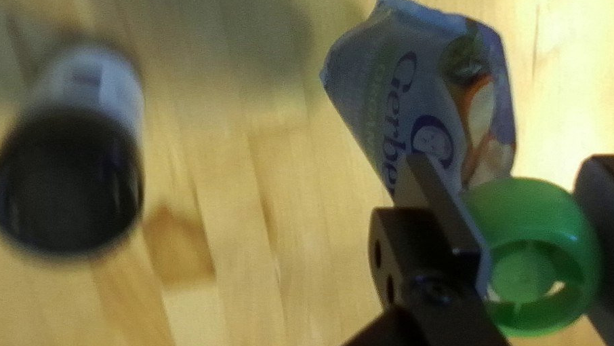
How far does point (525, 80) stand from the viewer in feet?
1.080

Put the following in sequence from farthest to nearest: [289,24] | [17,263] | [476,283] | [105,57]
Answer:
[17,263] → [289,24] → [105,57] → [476,283]

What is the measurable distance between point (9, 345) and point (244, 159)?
0.148 m

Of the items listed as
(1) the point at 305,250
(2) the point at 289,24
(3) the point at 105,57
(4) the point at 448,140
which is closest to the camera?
(4) the point at 448,140

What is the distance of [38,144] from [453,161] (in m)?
0.108

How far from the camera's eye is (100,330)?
340 mm

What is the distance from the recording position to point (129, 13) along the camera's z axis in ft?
0.910

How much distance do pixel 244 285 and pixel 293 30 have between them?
0.415 ft

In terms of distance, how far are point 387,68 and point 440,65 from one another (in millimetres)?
24

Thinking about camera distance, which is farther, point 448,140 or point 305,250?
point 305,250

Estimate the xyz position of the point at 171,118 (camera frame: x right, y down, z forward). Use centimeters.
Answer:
(-5.8, -2.3, 30.1)

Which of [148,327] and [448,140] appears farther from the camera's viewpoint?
[148,327]

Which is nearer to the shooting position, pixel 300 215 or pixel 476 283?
pixel 476 283

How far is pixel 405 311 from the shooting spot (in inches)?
4.54

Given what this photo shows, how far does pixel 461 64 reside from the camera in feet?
0.627

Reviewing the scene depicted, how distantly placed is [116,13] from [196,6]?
0.032m

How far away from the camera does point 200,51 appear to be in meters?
0.291

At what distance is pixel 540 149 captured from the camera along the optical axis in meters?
0.346

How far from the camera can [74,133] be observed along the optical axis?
0.613 feet

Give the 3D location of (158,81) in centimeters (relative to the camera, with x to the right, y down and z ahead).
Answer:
(-6.2, -3.8, 29.2)

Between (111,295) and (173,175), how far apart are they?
0.229 ft

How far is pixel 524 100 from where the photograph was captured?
33.3 cm

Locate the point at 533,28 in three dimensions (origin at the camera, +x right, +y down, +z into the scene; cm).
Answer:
(9.6, -6.2, 31.8)
